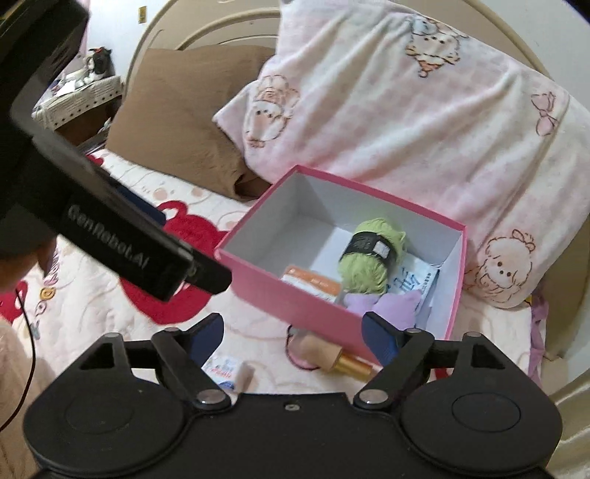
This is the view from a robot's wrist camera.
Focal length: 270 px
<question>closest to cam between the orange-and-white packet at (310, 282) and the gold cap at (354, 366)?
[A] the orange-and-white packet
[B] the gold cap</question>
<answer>B</answer>
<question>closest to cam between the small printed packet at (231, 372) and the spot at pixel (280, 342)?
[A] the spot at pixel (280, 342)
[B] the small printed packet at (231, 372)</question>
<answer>B</answer>
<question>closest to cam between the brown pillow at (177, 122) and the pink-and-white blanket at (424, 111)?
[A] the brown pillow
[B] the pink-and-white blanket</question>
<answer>B</answer>
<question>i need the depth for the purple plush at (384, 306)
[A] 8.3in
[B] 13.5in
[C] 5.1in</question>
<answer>B</answer>
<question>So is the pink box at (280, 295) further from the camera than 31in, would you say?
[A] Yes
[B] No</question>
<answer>B</answer>
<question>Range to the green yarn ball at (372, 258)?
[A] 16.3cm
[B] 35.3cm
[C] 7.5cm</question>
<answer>B</answer>
